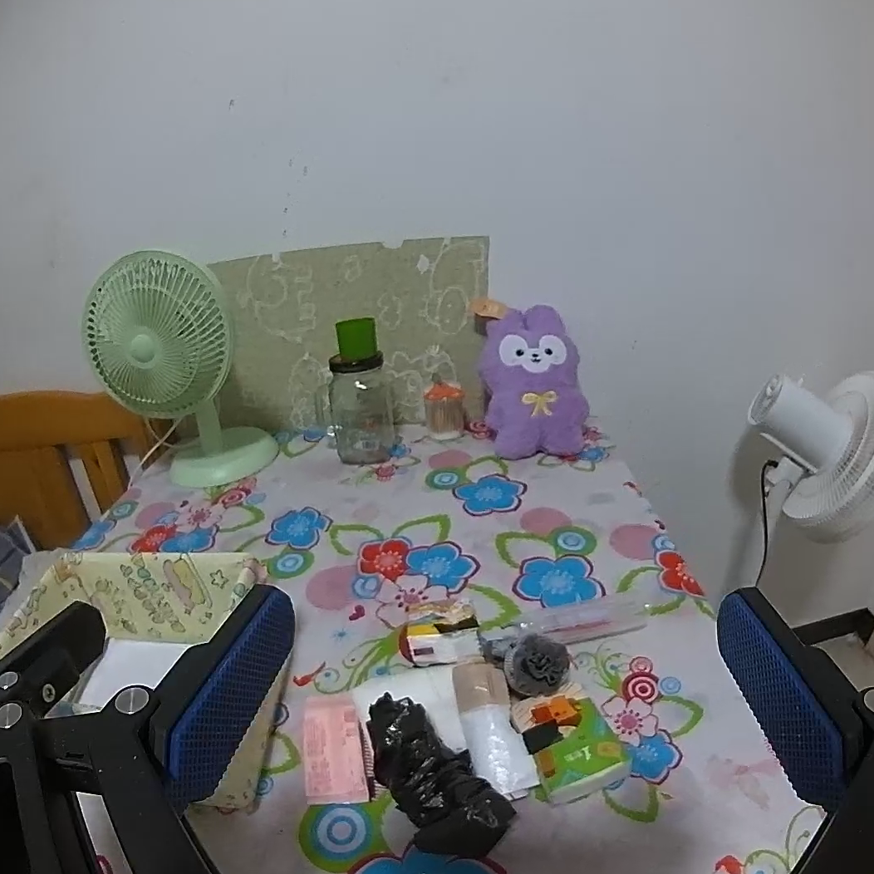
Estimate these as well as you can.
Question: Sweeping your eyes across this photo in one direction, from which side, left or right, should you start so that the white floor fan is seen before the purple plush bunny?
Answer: right

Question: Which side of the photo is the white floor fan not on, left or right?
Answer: left

